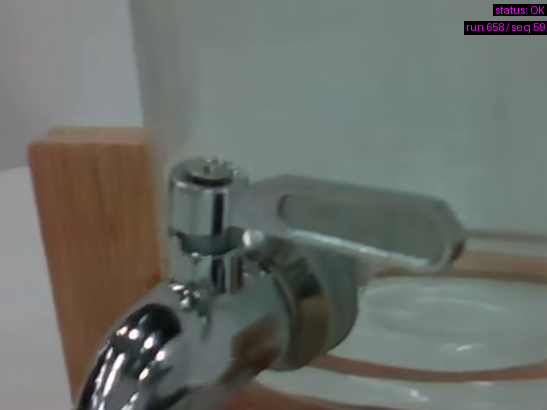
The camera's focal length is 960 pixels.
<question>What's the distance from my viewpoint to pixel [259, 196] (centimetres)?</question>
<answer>Approximately 16.5 centimeters.</answer>
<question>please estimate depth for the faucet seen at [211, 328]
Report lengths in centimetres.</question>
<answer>Approximately 17.7 centimeters.</answer>
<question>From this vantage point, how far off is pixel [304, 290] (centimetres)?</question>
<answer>Approximately 19.0 centimeters.</answer>
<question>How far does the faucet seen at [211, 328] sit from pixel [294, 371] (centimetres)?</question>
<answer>Approximately 4.5 centimeters.</answer>
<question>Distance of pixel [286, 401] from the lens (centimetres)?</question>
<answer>Approximately 21.8 centimeters.</answer>
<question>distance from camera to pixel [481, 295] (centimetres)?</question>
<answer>Approximately 24.7 centimeters.</answer>
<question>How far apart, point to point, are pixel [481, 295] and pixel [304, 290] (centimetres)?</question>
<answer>Approximately 7.5 centimeters.</answer>
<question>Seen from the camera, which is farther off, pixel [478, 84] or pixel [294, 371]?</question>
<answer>Pixel [294, 371].</answer>
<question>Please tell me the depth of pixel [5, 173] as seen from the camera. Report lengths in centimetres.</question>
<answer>Approximately 71.7 centimeters.</answer>
